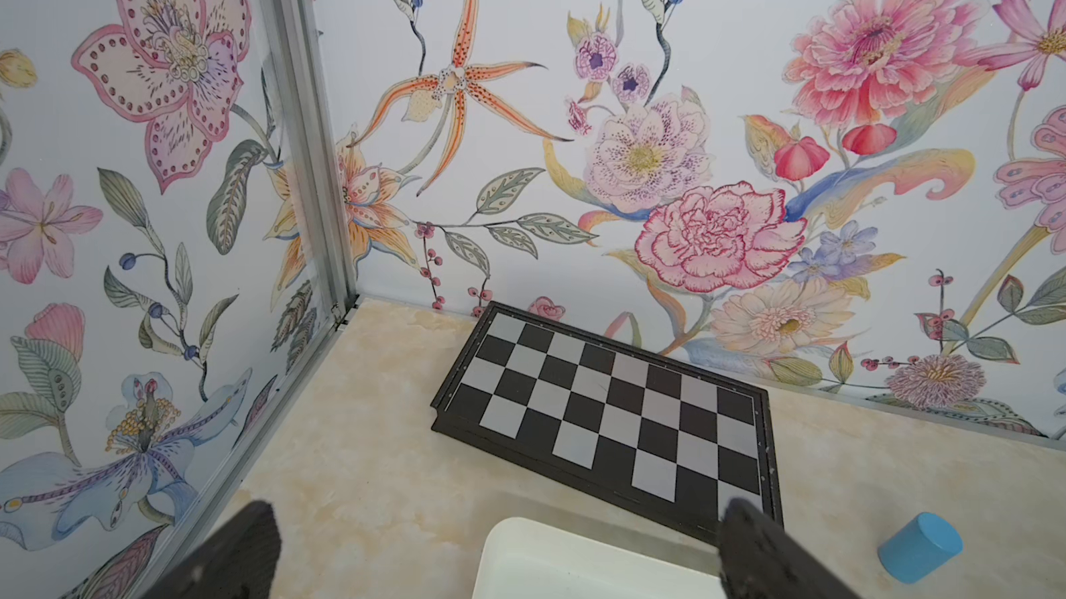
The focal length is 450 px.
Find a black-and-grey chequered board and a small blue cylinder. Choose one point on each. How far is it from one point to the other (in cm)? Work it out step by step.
Black-and-grey chequered board: at (621, 422), depth ~ 43.2 cm
Small blue cylinder: at (924, 545), depth ~ 35.3 cm
Difference in the image plane ~ 22.7 cm
Depth difference = 43.2 - 35.3 = 7.9 cm
Straight-line distance = sqrt(difference in the image plane**2 + depth difference**2) = sqrt(22.7**2 + 7.9**2) = 24.0 cm
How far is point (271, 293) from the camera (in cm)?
49.6
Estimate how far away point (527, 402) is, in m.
0.44
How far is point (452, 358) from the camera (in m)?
0.53
